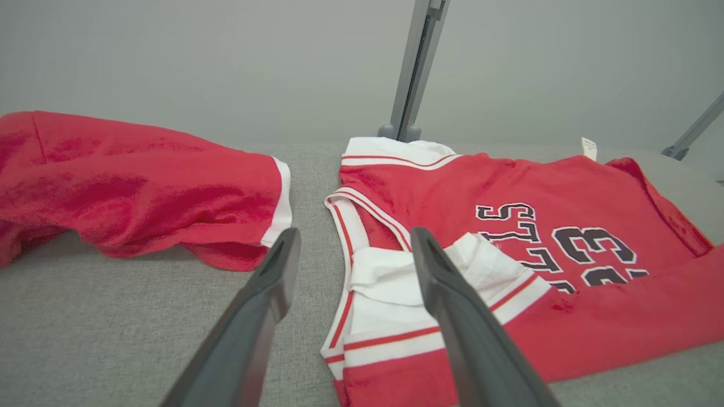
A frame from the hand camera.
How much distance separates the camera from the garment @ (537, 238) in cm? Round it. Number only.
26
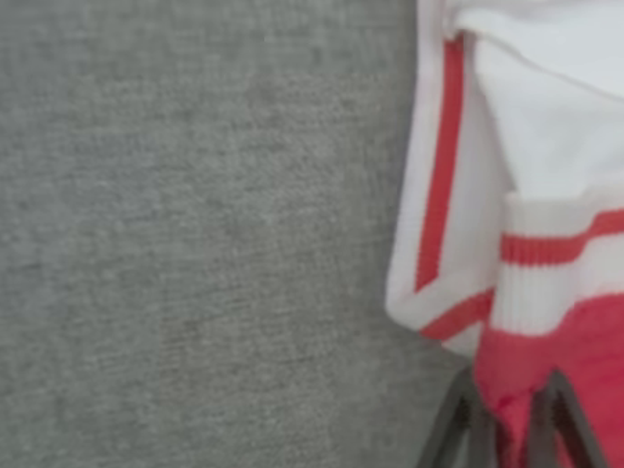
How much distance separates the camera from the point at (22, 56) in cm? Round it. Number only.
13
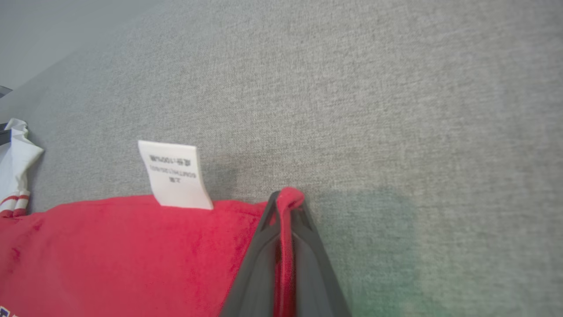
How much distance separates the camera from the point at (207, 12) in cm? Round it. Number only.
15
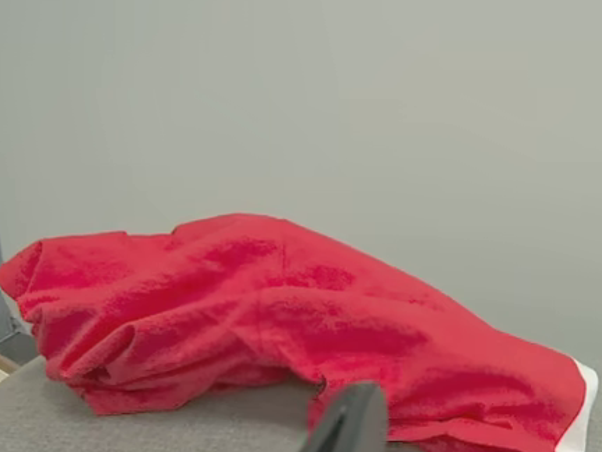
How much distance separates the camera from the point at (237, 240) in cm? Round it. Number only.
39
